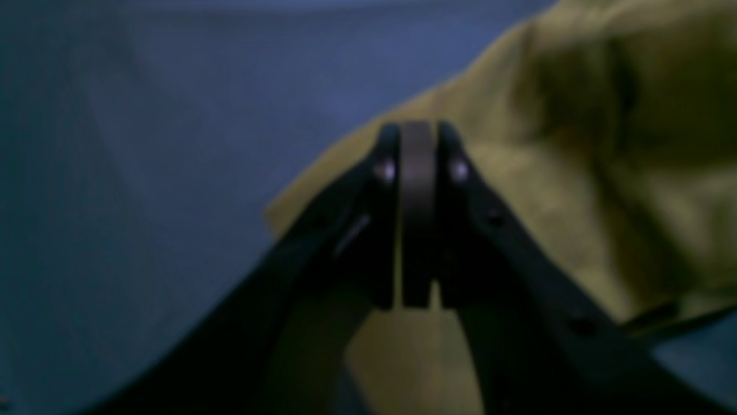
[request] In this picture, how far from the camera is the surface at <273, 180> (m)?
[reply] Approximately 0.244 meters
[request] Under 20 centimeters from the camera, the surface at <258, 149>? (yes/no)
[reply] No
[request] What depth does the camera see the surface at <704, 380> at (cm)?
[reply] Approximately 15.7 centimeters
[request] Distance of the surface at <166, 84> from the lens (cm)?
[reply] Approximately 27.9 centimeters
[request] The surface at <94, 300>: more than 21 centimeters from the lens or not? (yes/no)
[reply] Yes
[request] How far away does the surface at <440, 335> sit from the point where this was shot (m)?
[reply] Approximately 0.197 meters
